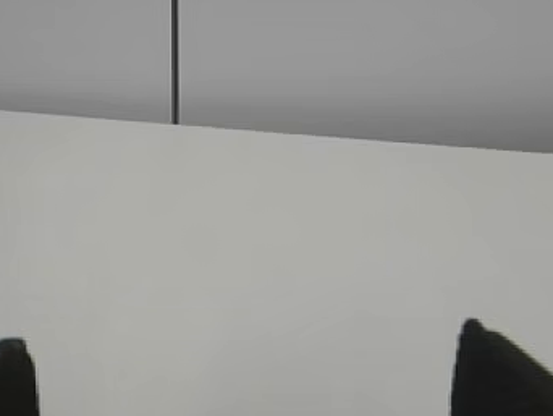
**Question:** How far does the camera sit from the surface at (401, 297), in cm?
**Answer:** 44.8 cm

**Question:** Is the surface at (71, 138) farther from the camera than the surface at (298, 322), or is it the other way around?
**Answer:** The surface at (71, 138)

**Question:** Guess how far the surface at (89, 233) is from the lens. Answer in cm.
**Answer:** 47.4 cm

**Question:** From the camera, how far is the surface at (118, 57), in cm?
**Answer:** 58.2 cm

